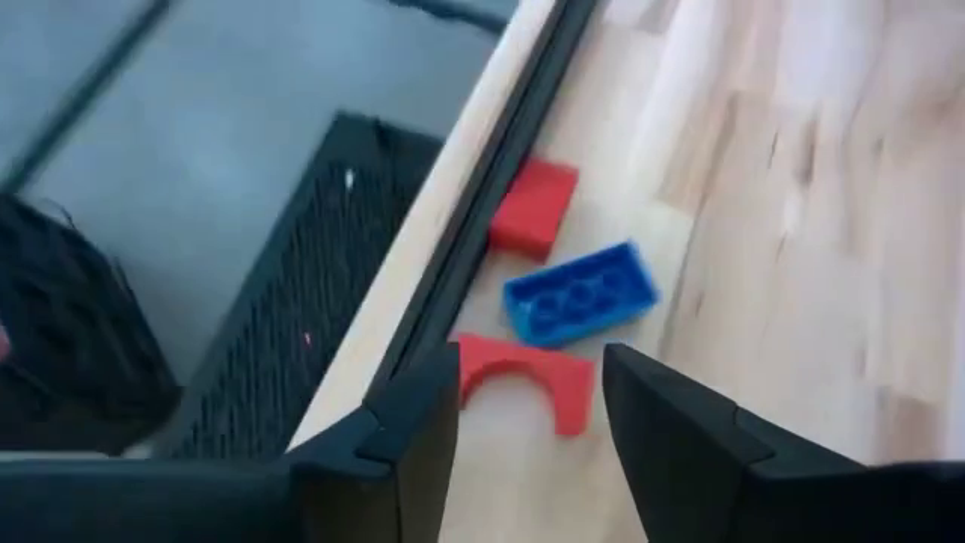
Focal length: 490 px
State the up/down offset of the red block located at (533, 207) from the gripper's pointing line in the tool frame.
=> 0.5 centimeters up.
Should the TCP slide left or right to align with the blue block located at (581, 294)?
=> Right.
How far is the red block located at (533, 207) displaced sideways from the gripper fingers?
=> 1.2 centimeters to the right.
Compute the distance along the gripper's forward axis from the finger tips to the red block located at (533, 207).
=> About 14.1 centimeters.
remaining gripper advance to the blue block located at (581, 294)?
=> About 11.2 centimeters.
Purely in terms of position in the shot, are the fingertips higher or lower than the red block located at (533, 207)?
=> Lower.
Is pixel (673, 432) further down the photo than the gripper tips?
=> Yes.
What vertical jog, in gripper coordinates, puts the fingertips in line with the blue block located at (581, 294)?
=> 3.0 centimeters down.
